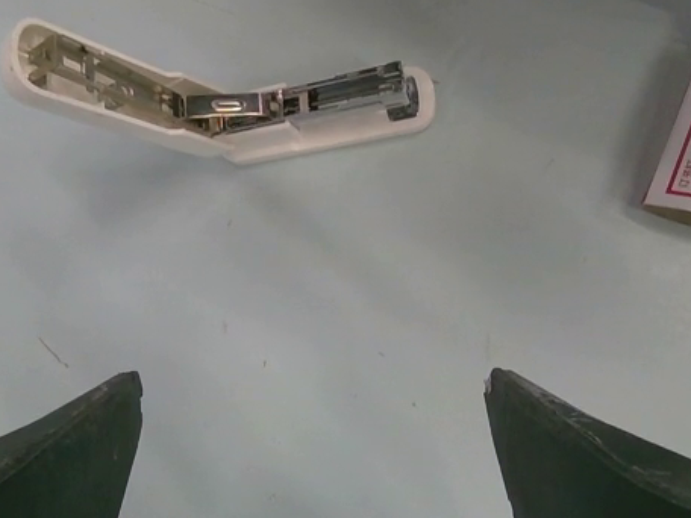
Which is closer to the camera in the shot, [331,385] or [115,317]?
[331,385]

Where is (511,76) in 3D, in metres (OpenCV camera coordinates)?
(0.072, -0.080, 0.263)

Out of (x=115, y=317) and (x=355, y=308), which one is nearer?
(x=355, y=308)

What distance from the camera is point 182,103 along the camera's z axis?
26.4 centimetres

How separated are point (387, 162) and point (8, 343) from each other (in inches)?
9.21

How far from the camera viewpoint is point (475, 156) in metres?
0.26

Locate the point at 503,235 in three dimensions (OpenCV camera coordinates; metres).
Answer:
(0.068, -0.010, 0.257)

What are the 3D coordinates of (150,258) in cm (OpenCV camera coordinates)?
(-10.2, 0.0, 30.5)

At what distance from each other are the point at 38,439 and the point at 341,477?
187 millimetres

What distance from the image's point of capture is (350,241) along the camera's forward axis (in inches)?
10.85

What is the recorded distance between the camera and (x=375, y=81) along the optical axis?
257 millimetres

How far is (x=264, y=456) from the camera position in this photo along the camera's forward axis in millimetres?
275

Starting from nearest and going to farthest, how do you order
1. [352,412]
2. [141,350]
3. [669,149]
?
[669,149]
[352,412]
[141,350]

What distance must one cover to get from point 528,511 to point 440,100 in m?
0.19

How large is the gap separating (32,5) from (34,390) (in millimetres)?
227

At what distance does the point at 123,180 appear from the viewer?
31.5 cm

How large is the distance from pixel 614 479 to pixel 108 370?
0.895 feet

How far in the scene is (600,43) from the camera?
0.837 feet

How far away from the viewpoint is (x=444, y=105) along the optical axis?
0.886ft

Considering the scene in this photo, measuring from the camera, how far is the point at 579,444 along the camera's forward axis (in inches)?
3.88

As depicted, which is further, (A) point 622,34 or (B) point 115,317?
(B) point 115,317

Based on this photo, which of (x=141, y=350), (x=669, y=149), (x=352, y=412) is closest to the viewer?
(x=669, y=149)

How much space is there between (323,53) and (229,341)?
147 millimetres
